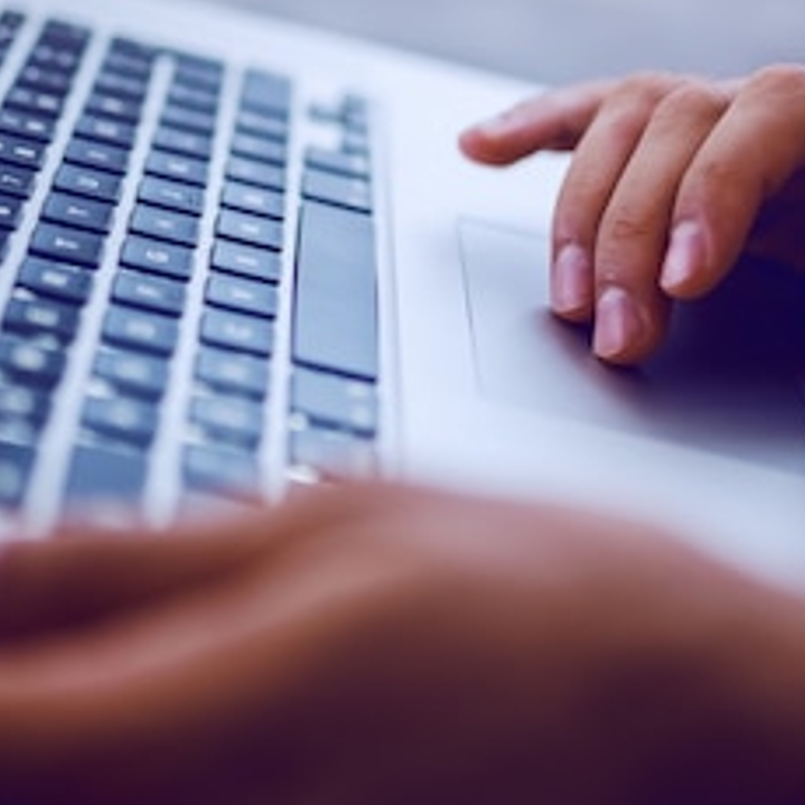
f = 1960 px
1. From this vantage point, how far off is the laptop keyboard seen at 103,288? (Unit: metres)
About 0.493 metres from the camera.
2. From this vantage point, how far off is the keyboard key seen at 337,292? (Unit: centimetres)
Approximately 52.8 centimetres.
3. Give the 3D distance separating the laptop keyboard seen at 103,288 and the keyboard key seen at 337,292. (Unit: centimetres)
roughly 6.8 centimetres
